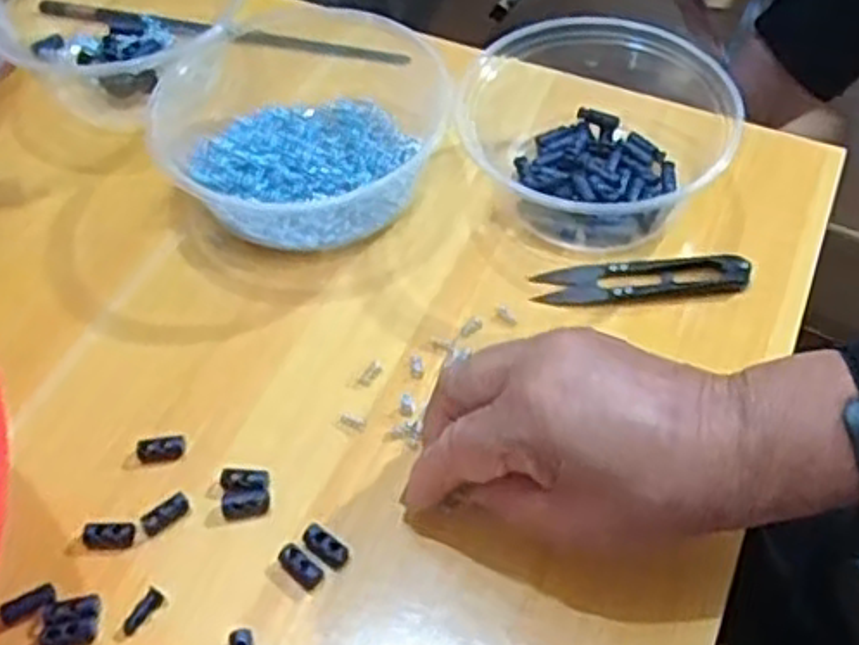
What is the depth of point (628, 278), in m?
0.473
